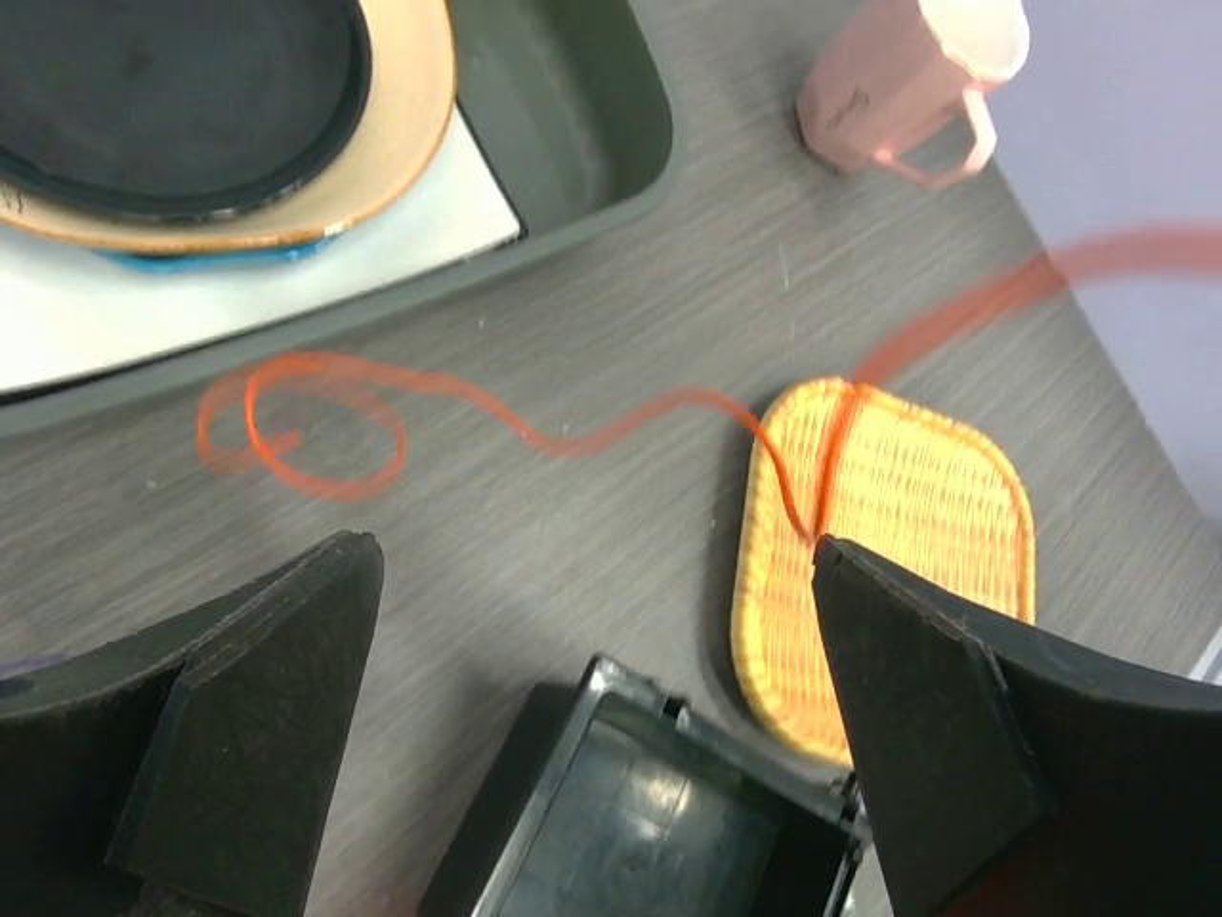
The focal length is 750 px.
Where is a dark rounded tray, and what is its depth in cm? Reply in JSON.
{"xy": [149, 109], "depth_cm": 26.2}
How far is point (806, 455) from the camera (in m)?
0.40
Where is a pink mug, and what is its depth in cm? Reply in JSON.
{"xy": [913, 65], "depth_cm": 38.3}
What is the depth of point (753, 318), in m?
0.43
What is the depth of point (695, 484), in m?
0.39
